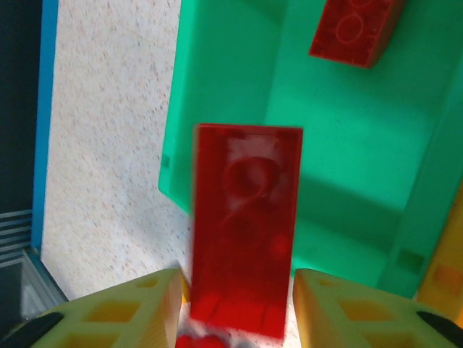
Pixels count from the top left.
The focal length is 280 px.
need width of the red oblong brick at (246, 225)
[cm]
3.3 centimetres
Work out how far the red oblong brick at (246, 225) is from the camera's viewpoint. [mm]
90 millimetres
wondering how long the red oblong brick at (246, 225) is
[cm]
6.6 centimetres
